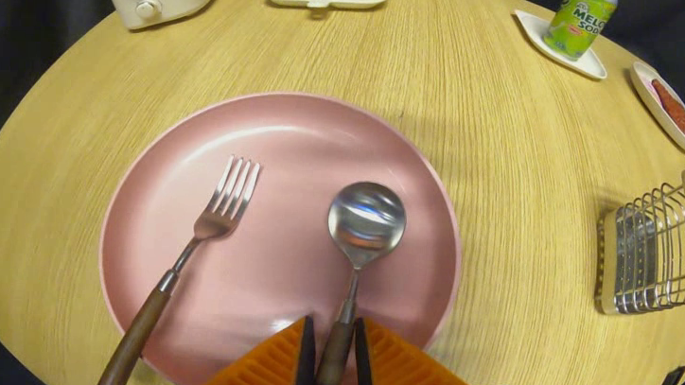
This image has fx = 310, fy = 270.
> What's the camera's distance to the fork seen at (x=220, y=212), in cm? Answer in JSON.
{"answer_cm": 18.3}
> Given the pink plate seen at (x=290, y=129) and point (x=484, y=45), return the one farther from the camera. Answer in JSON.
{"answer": "point (x=484, y=45)"}
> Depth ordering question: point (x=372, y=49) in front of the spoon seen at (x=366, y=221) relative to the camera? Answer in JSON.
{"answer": false}
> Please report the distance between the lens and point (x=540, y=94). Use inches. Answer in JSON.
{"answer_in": 10.4}
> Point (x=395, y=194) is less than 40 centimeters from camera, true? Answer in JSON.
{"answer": true}
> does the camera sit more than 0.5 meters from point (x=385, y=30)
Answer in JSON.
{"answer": false}
